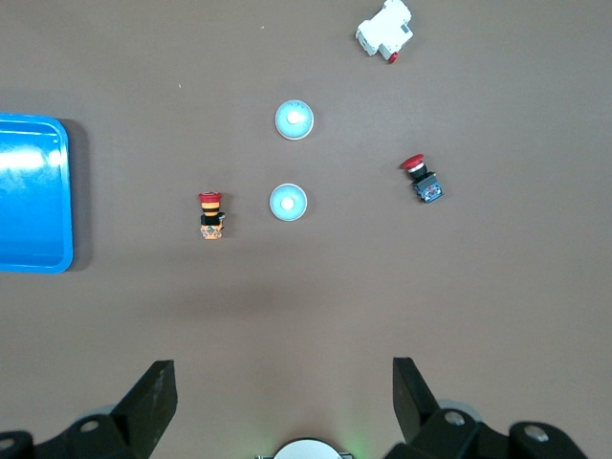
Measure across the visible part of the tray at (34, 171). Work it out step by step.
Real size ≈ 26.0 cm
Edges: (36, 116), (36, 272)
Size in the image = 272 - 116 = 156 px
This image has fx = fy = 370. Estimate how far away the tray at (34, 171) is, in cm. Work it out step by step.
Depth = focal length * real size / size in the image = 370 * 26.0 / 156 = 61.7 cm
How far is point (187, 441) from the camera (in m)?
0.71
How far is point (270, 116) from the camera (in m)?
0.62
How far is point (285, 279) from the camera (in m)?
0.67
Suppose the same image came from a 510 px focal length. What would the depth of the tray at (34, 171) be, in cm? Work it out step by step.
Depth = focal length * real size / size in the image = 510 * 26.0 / 156 = 85.0 cm
